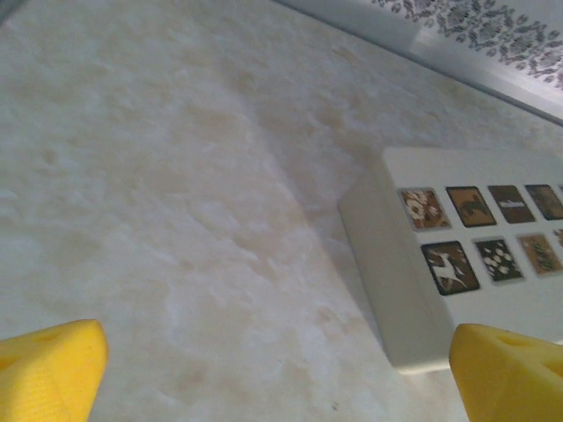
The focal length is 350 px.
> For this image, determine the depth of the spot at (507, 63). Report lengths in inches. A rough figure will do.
Around 23 inches.
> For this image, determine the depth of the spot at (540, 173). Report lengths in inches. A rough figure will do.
Around 14 inches.
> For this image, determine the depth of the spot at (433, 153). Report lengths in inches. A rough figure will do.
Around 12 inches.
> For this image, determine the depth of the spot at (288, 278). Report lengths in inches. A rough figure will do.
Around 12 inches.
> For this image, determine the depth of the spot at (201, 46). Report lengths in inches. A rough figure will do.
Around 16 inches.
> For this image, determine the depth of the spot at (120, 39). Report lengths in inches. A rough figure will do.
Around 15 inches.
